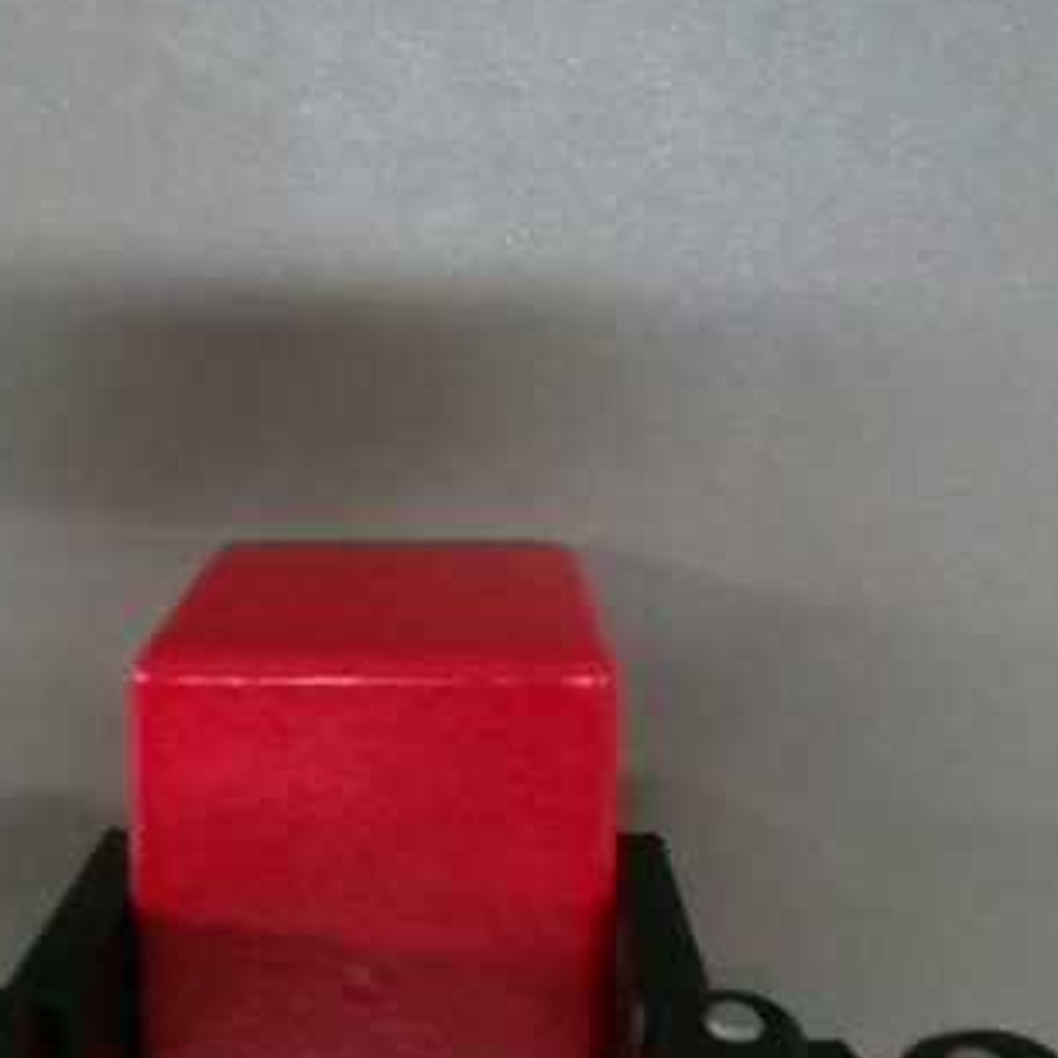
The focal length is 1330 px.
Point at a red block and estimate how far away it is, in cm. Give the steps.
Position in the image: (371, 720)
Edges: (131, 823), (614, 823)
Size in the image = 614 - 131 = 483 px
Real size ≈ 5.0 cm
Distance from the camera = focal length * real size / size in the image = 1330 * 5.0 / 483 = 13.8 cm
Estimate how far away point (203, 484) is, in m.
0.174
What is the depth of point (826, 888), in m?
0.185
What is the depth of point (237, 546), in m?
0.174
